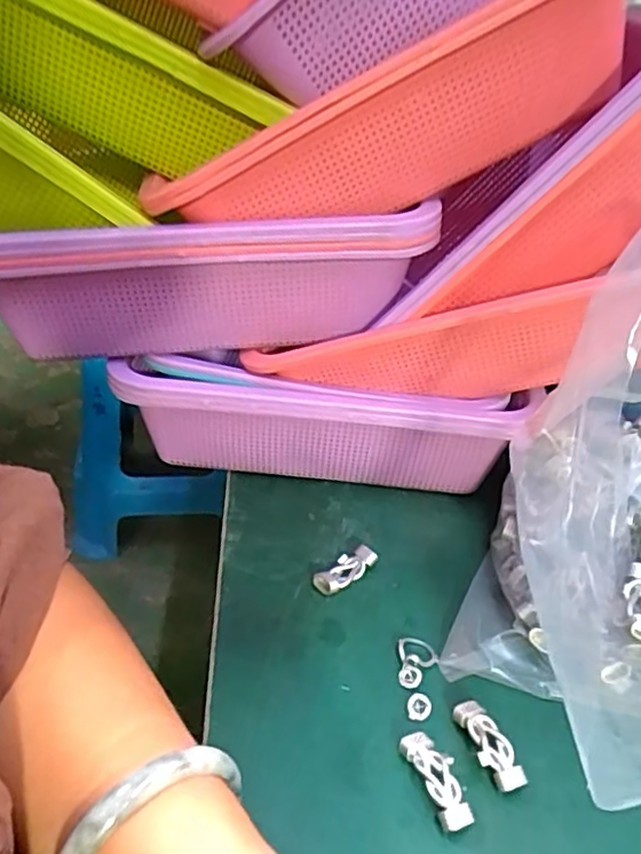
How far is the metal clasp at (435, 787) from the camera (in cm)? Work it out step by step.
Endpoints: (414, 731), (466, 828)
True size ≈ 5.2 cm
Size in the image = √((466 − 414)² + (828 − 731)²) = 110 px
Focal length ≈ 660 px
Depth = focal length × true size / size in the image = 660 × 5.2 / 110 = 31.2 cm
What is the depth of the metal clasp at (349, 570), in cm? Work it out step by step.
Endpoints: (316, 591), (374, 551)
True size ≈ 4.4 cm
Size in the image = √((374 − 316)² + (591 − 551)²) = 70 px
Depth = focal length × true size / size in the image = 660 × 4.4 / 70 = 41.5 cm
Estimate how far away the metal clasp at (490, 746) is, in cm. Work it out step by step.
Endpoints: (464, 701), (516, 790)
True size ≈ 5.1 cm
Size in the image = √((516 − 464)² + (790 − 701)²) = 103 px
Depth = focal length × true size / size in the image = 660 × 5.1 / 103 = 32.7 cm
